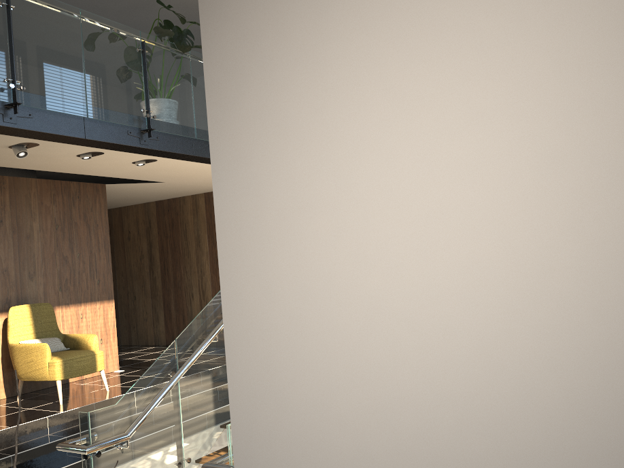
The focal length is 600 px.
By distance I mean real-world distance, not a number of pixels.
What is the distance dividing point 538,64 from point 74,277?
8.40m

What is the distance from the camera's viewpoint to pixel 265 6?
62 centimetres

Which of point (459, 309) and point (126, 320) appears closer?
point (459, 309)

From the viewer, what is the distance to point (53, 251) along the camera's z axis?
7.90 meters

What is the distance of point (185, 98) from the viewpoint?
6.93 meters

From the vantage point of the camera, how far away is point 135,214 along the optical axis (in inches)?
453

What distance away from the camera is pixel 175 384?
4.07 meters

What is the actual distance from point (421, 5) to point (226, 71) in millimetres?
220

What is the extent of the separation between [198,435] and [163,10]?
812 cm

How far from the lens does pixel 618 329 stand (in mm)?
450

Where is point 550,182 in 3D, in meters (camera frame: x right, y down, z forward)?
(0.19, -0.04, 0.47)

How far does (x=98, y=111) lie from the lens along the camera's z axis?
5.86 m

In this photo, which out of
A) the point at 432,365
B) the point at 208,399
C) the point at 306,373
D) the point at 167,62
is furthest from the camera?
the point at 167,62

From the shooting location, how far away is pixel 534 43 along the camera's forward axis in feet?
1.58

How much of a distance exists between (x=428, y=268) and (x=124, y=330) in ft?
39.2

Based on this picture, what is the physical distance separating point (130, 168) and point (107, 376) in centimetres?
287

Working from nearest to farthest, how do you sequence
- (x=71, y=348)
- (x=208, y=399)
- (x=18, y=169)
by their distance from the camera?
(x=208, y=399) < (x=71, y=348) < (x=18, y=169)

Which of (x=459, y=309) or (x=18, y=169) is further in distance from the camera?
(x=18, y=169)

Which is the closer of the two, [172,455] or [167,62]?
[172,455]

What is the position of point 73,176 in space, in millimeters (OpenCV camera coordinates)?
(-3849, -921, 9776)

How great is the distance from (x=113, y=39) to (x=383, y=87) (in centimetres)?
620

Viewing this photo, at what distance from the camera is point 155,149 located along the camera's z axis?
6525 mm

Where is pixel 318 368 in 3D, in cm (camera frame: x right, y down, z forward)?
(1, 13, 59)
